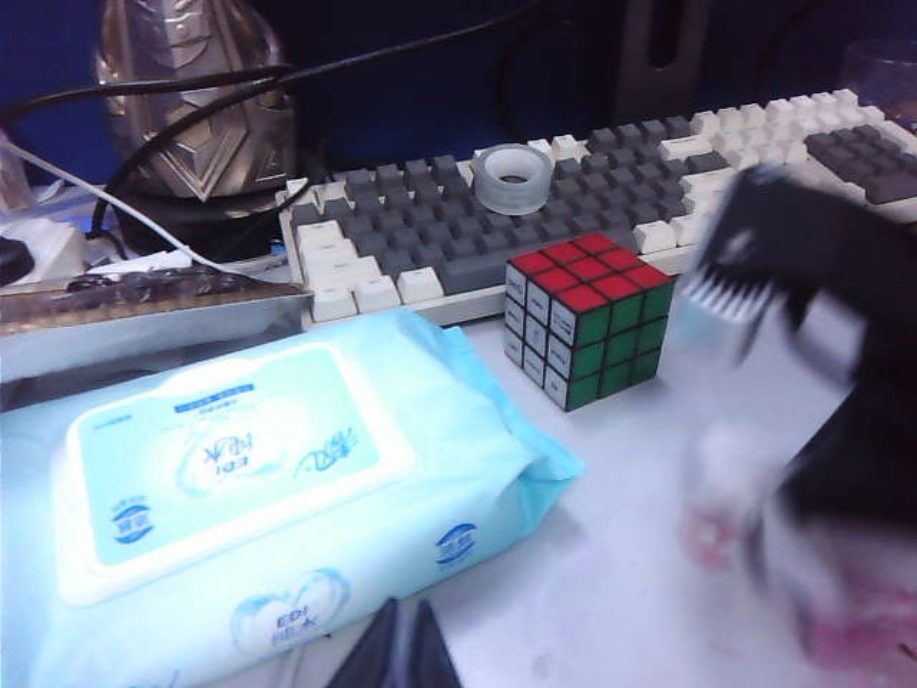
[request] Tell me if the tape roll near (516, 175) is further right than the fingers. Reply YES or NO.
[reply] YES
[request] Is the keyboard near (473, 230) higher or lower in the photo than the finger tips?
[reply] The keyboard near (473, 230) is higher in the photo.
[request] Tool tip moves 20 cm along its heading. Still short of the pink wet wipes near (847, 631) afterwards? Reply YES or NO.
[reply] NO
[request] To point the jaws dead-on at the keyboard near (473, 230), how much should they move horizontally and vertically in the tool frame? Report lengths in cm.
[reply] To center the keyboard near (473, 230) on the tool axis, the gripper moves 0.8 cm right and 4.5 cm down.
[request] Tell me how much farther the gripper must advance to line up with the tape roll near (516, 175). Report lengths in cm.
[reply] 34.7 cm in the pointing direction.
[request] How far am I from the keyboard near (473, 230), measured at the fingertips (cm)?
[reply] About 30.3 cm from the keyboard near (473, 230).
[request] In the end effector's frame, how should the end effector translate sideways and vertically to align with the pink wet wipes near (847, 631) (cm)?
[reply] To center the pink wet wipes near (847, 631) on the tool axis, the gripper moves 13.5 cm right and 11.2 cm down.
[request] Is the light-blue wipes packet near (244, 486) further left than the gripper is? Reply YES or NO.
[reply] YES
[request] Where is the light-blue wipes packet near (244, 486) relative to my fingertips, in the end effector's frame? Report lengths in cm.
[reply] It's 6.3 cm left, 6.0 cm down and 9.4 cm forward in the gripper's frame.
